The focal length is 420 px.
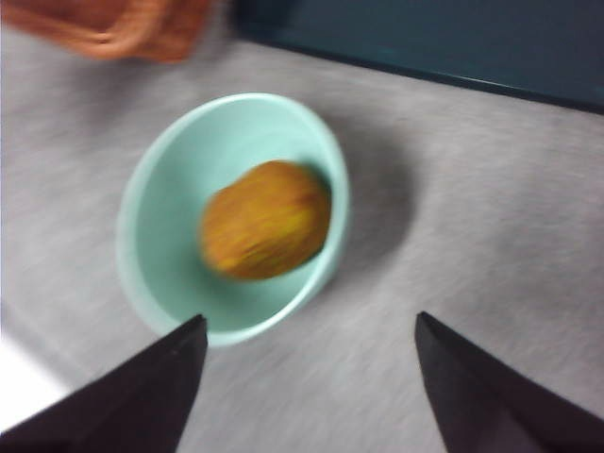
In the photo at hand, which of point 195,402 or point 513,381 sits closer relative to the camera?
point 513,381

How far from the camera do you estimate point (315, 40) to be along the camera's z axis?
0.267m

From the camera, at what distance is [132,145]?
0.313 meters

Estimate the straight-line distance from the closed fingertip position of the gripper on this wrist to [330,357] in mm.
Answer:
107

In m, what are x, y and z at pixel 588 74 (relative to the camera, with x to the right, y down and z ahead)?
(0.132, -0.072, 0.202)

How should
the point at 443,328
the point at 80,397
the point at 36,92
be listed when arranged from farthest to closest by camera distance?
the point at 36,92 → the point at 443,328 → the point at 80,397

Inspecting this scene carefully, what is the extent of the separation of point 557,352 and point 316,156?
0.475 feet

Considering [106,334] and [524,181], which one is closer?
[524,181]

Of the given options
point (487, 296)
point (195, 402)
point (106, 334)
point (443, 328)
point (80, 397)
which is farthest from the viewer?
point (106, 334)

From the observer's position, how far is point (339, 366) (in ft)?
0.721

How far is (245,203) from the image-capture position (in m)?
0.212

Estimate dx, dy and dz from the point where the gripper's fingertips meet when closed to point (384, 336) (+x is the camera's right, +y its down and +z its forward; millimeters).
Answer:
(37, 26, 92)

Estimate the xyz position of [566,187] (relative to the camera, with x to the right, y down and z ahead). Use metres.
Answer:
(0.119, -0.018, 0.198)

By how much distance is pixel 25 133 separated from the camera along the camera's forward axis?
365mm

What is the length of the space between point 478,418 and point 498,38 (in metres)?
0.204

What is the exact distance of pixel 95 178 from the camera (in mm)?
320

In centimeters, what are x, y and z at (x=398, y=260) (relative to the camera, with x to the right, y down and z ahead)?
(4.6, 1.8, 22.1)

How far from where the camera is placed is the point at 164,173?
0.234 m

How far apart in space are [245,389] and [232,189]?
0.364 ft

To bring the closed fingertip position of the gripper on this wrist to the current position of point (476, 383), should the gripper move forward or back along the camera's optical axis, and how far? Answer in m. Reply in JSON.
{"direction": "back", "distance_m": 0.039}

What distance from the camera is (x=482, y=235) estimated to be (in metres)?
0.208

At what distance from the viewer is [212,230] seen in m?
0.218

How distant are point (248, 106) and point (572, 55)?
0.161 m

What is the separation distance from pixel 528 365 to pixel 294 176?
13.7 centimetres

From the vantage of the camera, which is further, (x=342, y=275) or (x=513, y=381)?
(x=342, y=275)

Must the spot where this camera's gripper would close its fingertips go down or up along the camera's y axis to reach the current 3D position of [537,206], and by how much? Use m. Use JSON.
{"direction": "up", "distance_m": 0.039}

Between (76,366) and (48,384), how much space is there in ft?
0.092
